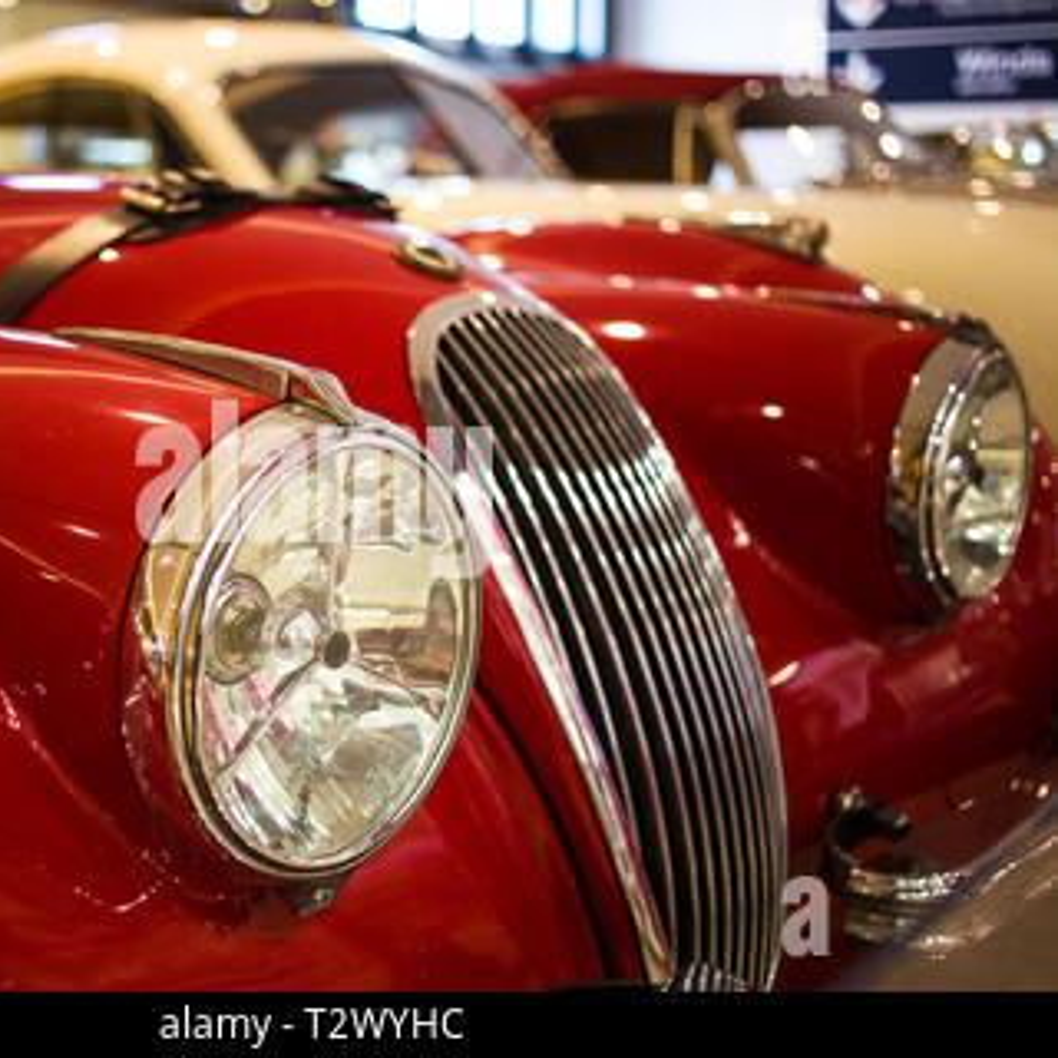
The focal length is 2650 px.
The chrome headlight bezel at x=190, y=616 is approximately 19 cm in width.
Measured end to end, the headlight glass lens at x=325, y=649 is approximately 19 cm.
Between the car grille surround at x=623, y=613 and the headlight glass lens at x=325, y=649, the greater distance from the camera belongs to the car grille surround.
